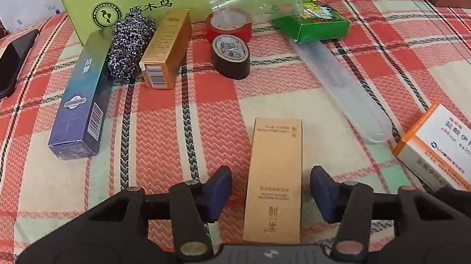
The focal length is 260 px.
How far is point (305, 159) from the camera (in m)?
0.176
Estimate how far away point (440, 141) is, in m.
0.165
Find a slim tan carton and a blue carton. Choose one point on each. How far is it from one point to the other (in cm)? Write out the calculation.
Slim tan carton: pixel (275, 170), depth ≈ 14.0 cm
Blue carton: pixel (78, 124), depth ≈ 15.6 cm
Difference in the image plane ≈ 14.5 cm
Depth difference = 15.6 − 14.0 = 1.6 cm
Total distance = √(difference in the image plane² + depth difference²) = √(14.5² + 1.6²) = 14.6 cm
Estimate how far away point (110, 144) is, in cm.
17.2
